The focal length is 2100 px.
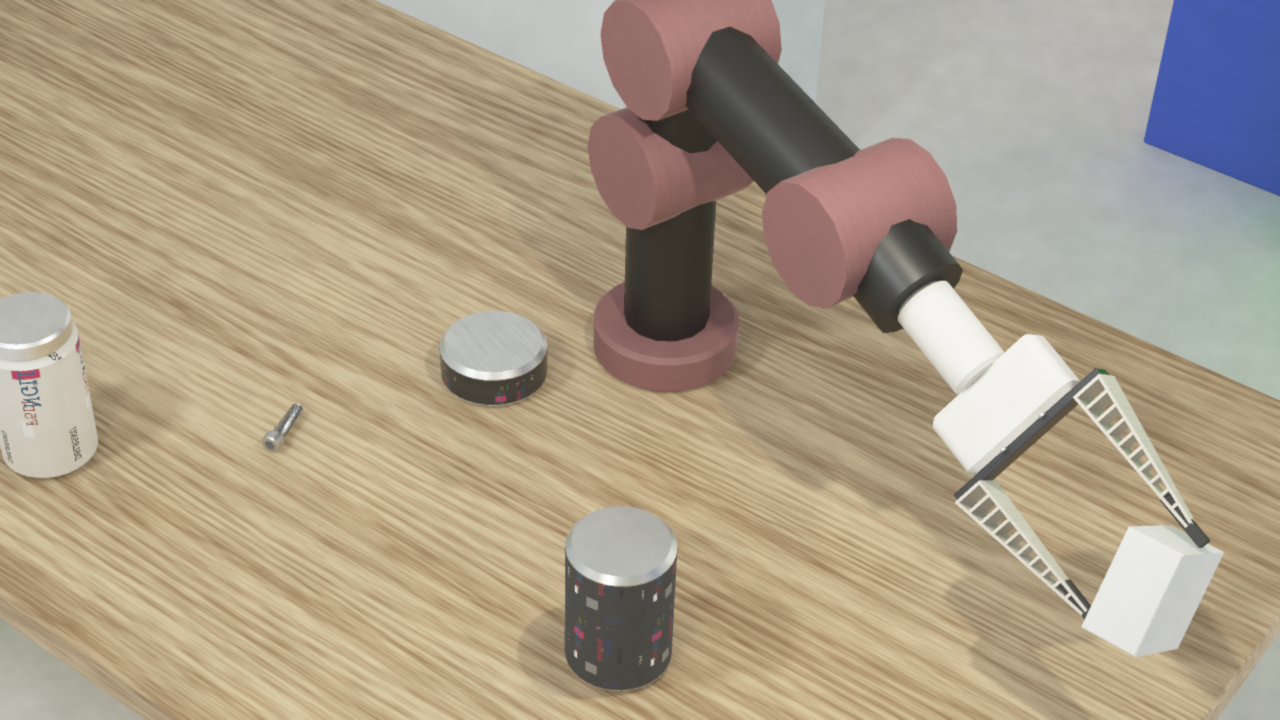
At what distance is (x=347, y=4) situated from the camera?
212.1 cm

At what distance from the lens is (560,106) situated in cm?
198.7

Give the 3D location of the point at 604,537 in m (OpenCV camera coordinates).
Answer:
(-0.023, 0.117, 1.388)

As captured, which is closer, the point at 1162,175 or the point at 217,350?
the point at 217,350

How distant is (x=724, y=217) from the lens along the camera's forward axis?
1.86 metres

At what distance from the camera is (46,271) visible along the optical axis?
1771mm

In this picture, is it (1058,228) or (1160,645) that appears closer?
(1160,645)

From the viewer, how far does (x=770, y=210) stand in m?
1.41

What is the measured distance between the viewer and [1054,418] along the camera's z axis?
4.374ft

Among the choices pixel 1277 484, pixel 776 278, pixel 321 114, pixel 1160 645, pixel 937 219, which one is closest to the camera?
pixel 1160 645

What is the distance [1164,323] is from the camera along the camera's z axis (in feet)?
9.65

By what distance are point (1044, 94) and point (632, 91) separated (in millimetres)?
2004

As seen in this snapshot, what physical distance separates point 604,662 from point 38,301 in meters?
0.50

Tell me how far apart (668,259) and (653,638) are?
0.34m

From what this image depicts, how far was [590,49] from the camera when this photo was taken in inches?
103.96

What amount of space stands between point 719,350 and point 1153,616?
50.2cm

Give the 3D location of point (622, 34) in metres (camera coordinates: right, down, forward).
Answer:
(-0.012, -0.231, 1.496)
